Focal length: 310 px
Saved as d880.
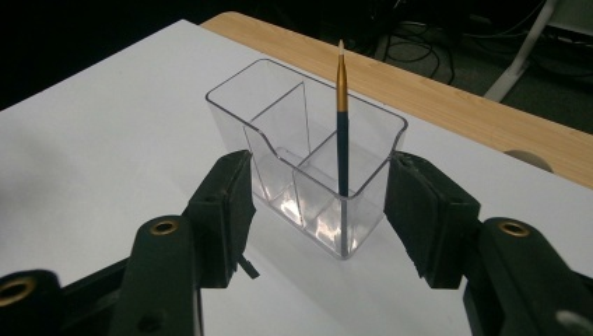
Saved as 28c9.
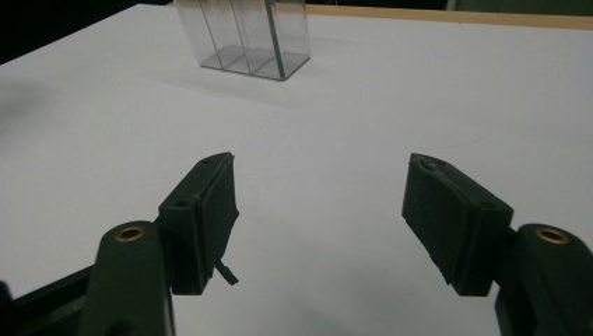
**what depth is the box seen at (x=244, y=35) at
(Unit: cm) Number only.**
29.0

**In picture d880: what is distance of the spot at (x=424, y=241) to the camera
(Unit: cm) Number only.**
8.1

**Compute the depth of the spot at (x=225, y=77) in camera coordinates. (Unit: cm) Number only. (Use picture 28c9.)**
33.4

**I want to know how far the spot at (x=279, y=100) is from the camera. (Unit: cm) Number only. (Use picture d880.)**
21.2

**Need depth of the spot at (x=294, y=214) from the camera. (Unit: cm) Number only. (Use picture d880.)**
24.0

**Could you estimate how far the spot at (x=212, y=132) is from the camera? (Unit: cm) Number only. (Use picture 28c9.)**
26.4

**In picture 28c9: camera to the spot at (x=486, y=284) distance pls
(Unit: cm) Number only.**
7.5

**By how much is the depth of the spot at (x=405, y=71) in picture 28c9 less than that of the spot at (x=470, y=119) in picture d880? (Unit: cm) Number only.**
5.6

